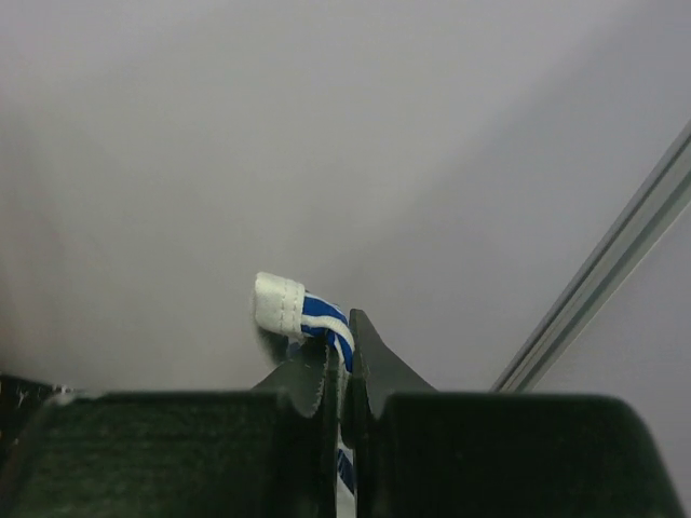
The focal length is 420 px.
Kindly provide the distance between pixel (112,174) and pixel (661,307). In centimetres, please.
56.8 cm
Kindly provide the distance between pixel (271,29) and pixel (464,50). In centimetres, please.
16.5 cm
Kindly provide the distance between pixel (66,200) and pixel (244,73). In centimetres, please.
26.0 cm
Quick one: pixel (112,174) or pixel (244,73), which is farther out from the camera?
Pixel (112,174)
Tell me the distance from the viewpoint to pixel (464,50). In centimetres, please.
35.5 cm
Is the gap between the camera and pixel (66,200) smaller than 90 cm?
Yes
Need depth of pixel (498,152) from the camera. In centimetres, please.
40.2 cm
